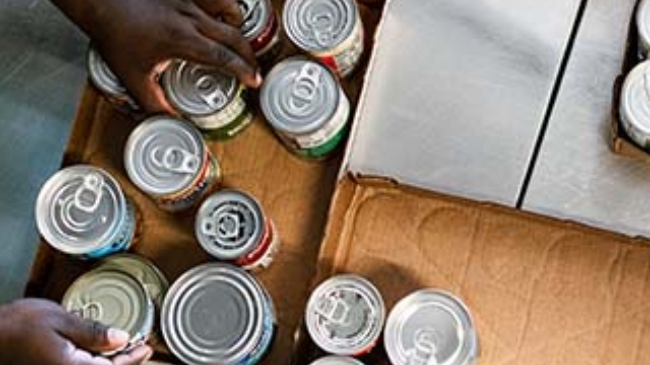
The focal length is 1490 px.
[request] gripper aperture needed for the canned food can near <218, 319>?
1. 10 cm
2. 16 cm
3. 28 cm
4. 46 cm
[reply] 1
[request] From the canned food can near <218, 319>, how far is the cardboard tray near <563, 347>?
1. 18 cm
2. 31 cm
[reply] 2
